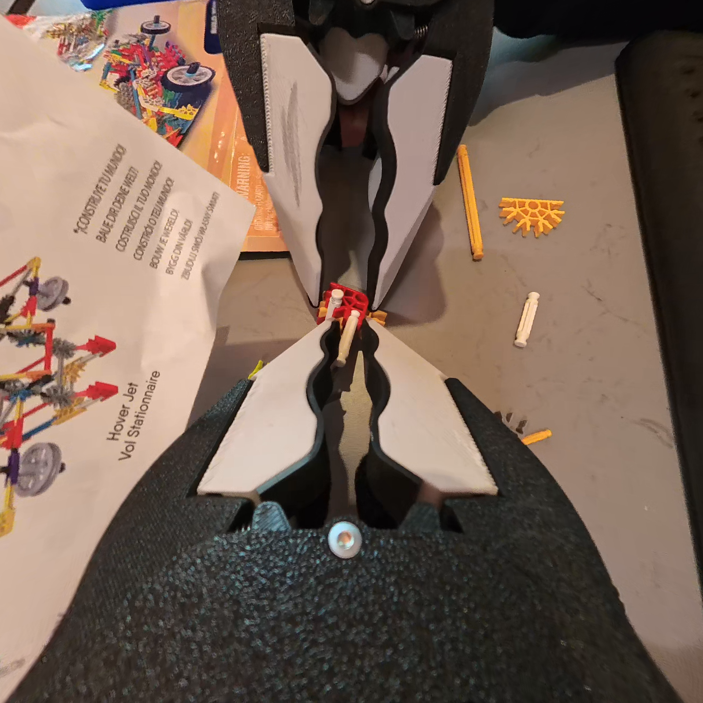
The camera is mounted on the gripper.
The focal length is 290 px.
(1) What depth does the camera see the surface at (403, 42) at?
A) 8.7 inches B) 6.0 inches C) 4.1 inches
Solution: C
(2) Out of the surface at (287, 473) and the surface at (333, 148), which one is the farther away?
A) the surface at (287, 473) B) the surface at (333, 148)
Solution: B
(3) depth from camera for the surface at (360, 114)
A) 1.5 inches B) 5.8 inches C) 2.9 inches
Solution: B
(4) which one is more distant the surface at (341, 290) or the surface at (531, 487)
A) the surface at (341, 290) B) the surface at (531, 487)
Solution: A
